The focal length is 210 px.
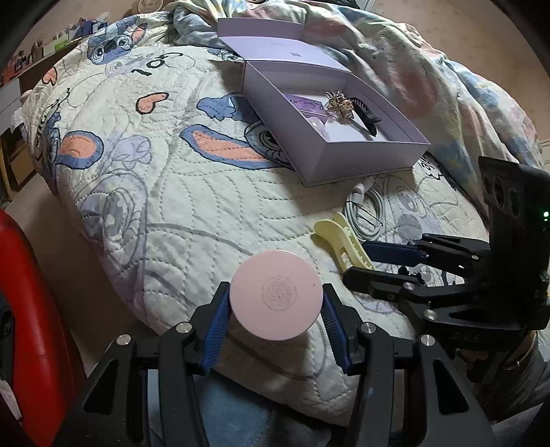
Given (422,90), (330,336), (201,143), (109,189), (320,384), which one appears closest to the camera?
(330,336)

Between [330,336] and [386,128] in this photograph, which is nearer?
[330,336]

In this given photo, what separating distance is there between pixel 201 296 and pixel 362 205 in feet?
0.602

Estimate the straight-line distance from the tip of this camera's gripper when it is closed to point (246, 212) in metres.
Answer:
0.072

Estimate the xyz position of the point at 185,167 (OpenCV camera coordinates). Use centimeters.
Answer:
(-8.4, -6.2, 18.2)

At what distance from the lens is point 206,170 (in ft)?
0.612

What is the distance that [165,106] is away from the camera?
0.759 ft

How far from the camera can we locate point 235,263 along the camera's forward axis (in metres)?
0.147

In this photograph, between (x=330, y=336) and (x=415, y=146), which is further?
(x=415, y=146)

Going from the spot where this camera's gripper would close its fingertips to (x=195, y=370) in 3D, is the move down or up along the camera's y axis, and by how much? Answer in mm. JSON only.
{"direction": "down", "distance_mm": 18}

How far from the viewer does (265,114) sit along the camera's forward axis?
0.242 metres

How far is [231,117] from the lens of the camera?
0.245 meters

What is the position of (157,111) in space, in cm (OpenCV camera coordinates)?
(-16.1, -16.7, 22.3)

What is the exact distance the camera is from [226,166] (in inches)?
7.77

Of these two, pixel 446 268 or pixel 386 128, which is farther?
pixel 386 128

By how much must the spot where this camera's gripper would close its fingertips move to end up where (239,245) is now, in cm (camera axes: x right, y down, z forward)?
(-2.6, -2.5, 2.5)

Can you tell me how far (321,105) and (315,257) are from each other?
244 mm

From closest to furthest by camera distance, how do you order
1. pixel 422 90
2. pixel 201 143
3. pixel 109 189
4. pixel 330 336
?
pixel 330 336 → pixel 109 189 → pixel 201 143 → pixel 422 90

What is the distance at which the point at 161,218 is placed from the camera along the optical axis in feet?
0.479

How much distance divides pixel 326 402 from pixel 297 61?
448 mm

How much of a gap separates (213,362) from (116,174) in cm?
18.7

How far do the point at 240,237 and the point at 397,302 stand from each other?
0.394 ft

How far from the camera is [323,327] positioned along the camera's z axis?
0.452 feet

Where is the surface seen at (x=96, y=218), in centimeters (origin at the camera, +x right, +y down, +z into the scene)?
(-15.2, -1.2, 13.3)

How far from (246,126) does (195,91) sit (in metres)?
0.119

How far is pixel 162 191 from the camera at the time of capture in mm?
160

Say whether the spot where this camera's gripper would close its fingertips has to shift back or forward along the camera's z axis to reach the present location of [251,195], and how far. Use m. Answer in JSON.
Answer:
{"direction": "forward", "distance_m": 0.057}
